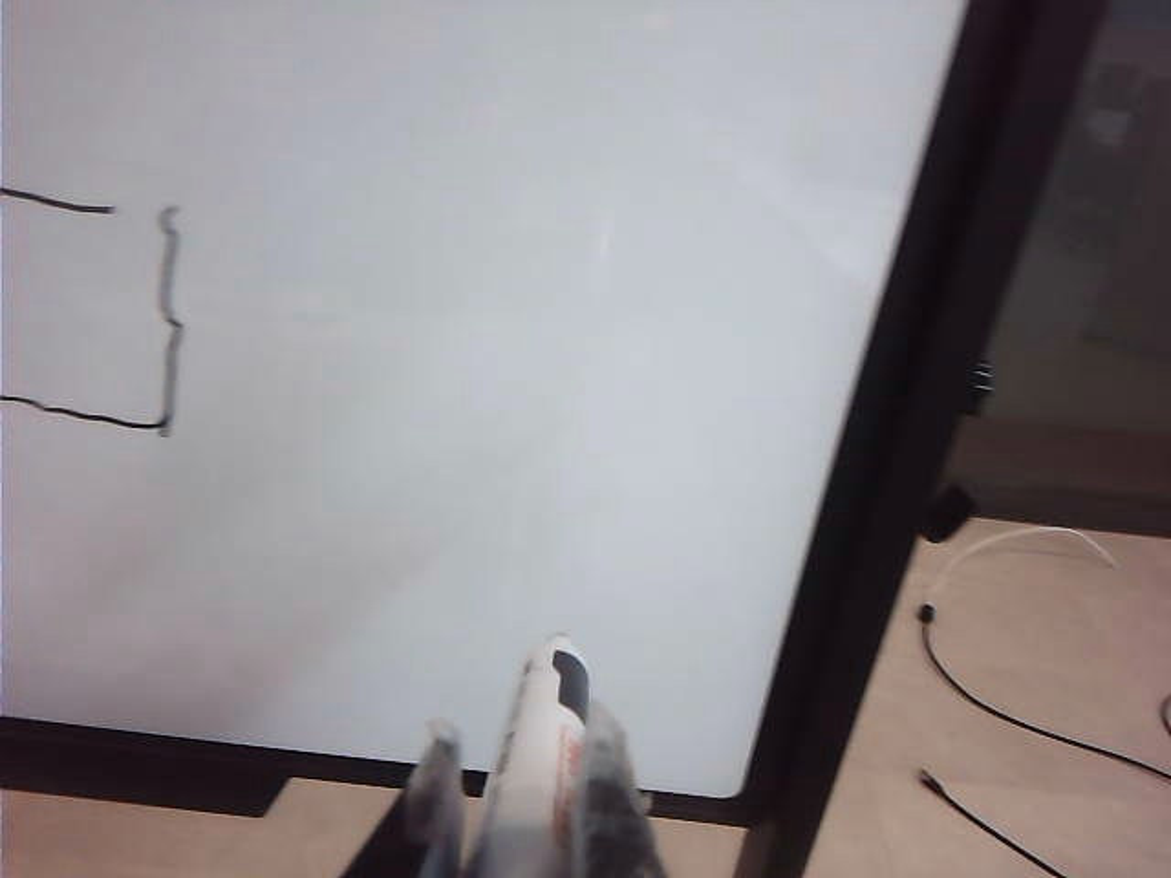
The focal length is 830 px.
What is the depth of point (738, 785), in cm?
39.0
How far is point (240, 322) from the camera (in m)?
0.304
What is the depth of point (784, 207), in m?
0.279
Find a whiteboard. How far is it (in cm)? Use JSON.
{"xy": [531, 273], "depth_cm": 29.1}
